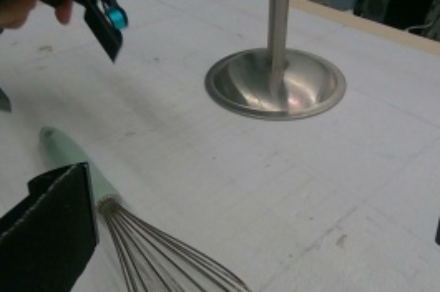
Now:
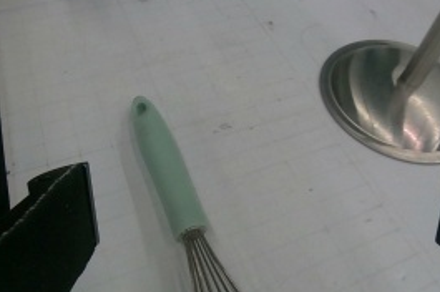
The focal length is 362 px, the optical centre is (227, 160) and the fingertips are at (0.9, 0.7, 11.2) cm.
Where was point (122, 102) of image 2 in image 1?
[30, 140]
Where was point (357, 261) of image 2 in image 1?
[265, 195]
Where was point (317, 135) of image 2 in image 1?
[211, 120]
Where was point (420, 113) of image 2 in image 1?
[296, 86]
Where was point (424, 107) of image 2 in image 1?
[297, 82]
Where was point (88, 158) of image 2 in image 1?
[4, 187]
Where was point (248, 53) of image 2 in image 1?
[141, 82]
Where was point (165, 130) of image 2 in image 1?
[75, 146]
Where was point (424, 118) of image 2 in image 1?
[300, 89]
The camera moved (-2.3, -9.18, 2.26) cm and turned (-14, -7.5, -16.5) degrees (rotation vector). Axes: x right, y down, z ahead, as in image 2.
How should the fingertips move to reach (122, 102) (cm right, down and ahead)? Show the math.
In image 1: (30, 140)
Lens distortion: small
Corrected for the turn = (30, 140) rotated by (14, 7.5, 16.5) degrees = (104, 3)
Parallax in y = 3 − 102 = -99 px
Pixels from centre = 3 − 160 = -157 px
Depth = (focal length × move down − pixels from centre × move ahead) ÷ parallax = (362 × (-9.18) − (-157) × 2.26) ÷ (-99) = (-3323.16 − (-354.82)) ÷ (-99) = -2968.34 ÷ (-99) = 30.0 cm
Right of the camera = (x − centre x) × depth ÷ focal length = (122 − 227) × 30.0 ÷ 362 = -8.7 cm
Down from the camera = (y − centre y) × depth ÷ focal length = (102 − 160) × 30.0 ÷ 362 = -4.8 cm
Offset = (right, down, depth) − fingertips = (-8.7, -4.8, 30.0) − (0.9, 0.7, 11.2) = (-9.6, -5.5, 18.8) cm
Between the fingers? no
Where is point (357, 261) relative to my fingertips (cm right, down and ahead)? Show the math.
In image 1: (265, 195)
Lens distortion: small
Corrected for the turn = (265, 195) rotated by (14, 7.5, 16.5) degrees = (315, 124)
Parallax in y = 124 − 261 = -137 px
Pixels from centre = 124 − 160 = -36 px
Depth = (focal length × move down − pixels from centre × move ahead) ÷ parallax = (362 × (-9.18) − (-36) × 2.26) ÷ (-137) = (-3323.16 − (-81.36)) ÷ (-137) = -3241.8 ÷ (-137) = 23.7 cm
Right of the camera = (x − centre x) × depth ÷ focal length = (357 − 227) × 23.7 ÷ 362 = 8.5 cm
Down from the camera = (y − centre y) × depth ÷ focal length = (261 − 160) × 23.7 ÷ 362 = 6.6 cm
Offset = (right, down, depth) − fingertips = (8.5, 6.6, 23.7) − (0.9, 0.7, 11.2) = (7.6, 5.9, 12.5) cm
Between the fingers? no
